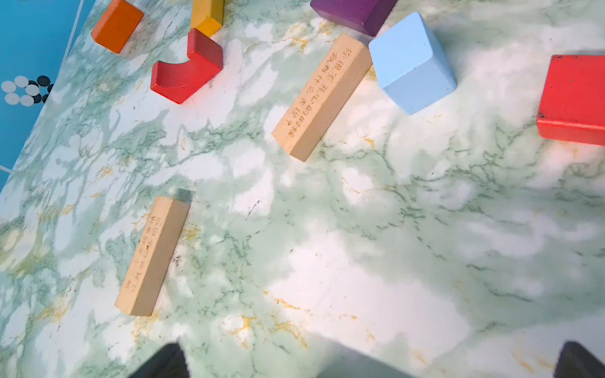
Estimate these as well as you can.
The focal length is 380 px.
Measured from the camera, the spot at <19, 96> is 0.663 meters away.
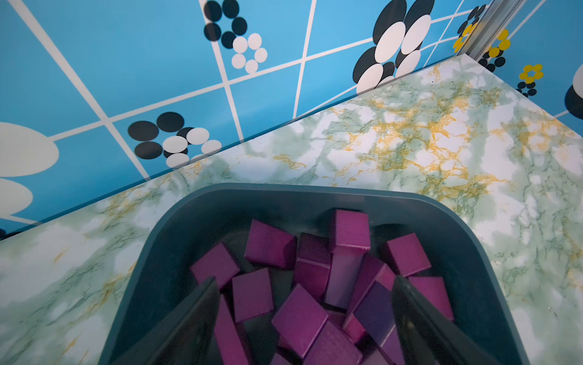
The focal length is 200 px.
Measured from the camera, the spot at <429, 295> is 0.165 meters away.
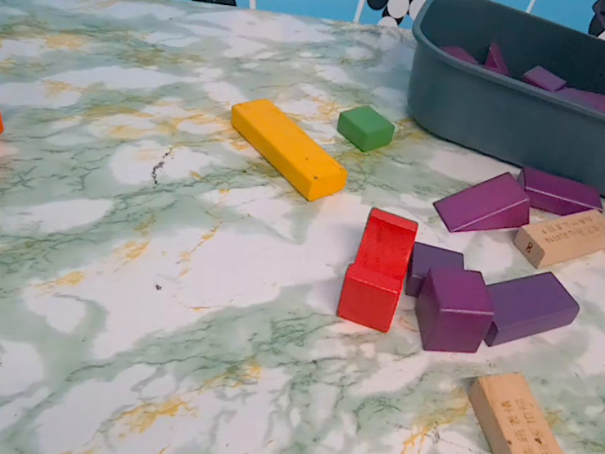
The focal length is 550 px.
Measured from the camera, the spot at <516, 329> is 0.279 meters away.
